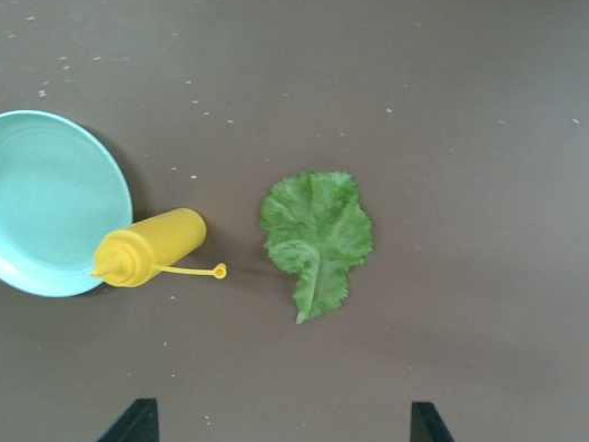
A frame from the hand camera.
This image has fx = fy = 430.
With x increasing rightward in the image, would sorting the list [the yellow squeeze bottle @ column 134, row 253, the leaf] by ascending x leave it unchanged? Yes
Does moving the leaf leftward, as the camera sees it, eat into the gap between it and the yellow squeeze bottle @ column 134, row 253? Yes
